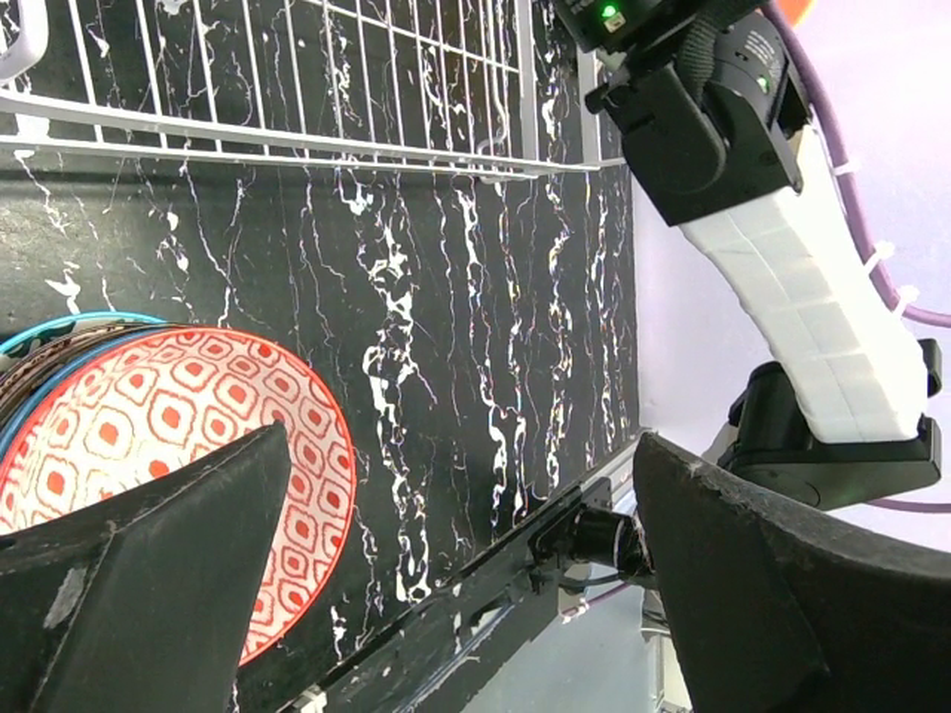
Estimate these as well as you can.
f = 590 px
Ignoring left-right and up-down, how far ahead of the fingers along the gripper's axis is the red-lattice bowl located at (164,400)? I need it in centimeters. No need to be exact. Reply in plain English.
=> Approximately 5 cm.
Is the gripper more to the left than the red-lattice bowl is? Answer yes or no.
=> No
